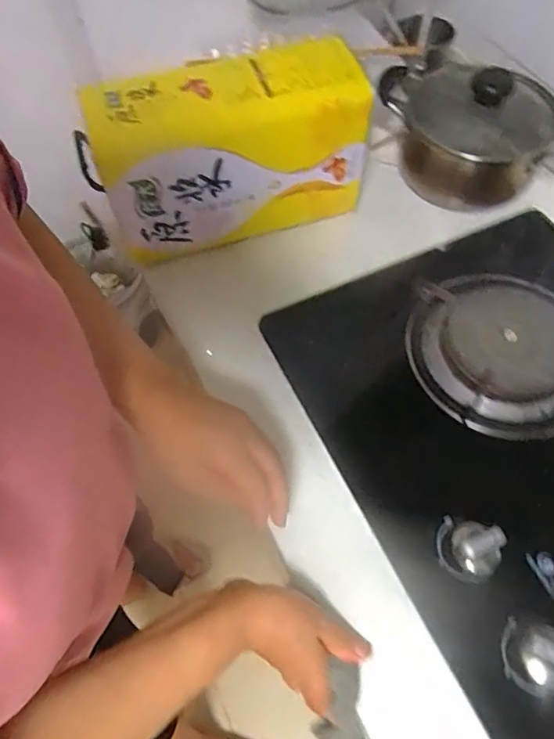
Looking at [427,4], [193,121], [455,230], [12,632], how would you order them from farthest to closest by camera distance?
[427,4], [455,230], [193,121], [12,632]

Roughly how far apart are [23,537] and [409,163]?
61.9cm

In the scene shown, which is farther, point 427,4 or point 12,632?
point 427,4

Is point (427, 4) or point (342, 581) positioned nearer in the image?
point (342, 581)

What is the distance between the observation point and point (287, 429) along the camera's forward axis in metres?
0.545

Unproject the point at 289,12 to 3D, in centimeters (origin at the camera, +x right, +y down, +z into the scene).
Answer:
(1.6, -48.5, 72.7)

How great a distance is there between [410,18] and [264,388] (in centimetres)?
62.0

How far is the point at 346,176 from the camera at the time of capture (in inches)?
24.54

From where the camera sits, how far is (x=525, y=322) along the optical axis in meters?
0.565

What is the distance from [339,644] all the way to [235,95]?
0.509 metres

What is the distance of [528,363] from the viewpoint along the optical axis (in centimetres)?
53.8

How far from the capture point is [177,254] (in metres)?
0.638

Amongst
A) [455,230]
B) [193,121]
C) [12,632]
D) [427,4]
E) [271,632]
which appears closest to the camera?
[12,632]

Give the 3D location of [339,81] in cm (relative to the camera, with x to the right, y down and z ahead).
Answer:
(6.4, -29.3, 54.6)

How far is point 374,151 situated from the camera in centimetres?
74.1

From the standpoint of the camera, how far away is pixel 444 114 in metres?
0.680

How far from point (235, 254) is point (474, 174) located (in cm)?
29.8

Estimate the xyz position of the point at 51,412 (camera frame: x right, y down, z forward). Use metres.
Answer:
(-0.123, 0.023, 0.292)

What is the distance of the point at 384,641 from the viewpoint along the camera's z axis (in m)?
0.449

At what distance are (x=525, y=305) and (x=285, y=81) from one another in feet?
1.126

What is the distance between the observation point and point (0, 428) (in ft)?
0.820

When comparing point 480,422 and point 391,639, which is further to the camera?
point 480,422

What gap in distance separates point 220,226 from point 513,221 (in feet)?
1.214
